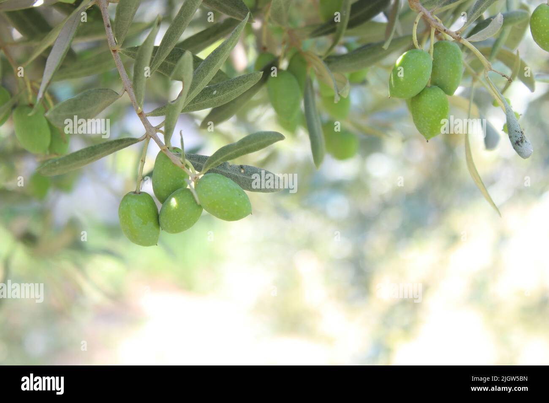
Prompt: Please tell me the depth of the olive cluster near [178, 202] as seen from the camera. Roughly is fine.
Response: Around 274 mm.

Prompt: Measure how much further back pixel [360, 12] is relative to the olive leaf near [216, 94]. Roughly is fine.
Response: Estimated 59 mm.

Prompt: Check whether the distance from the camera to the olive fruit near [223, 197] is below 380 mm. Answer yes or no.
Response: Yes.

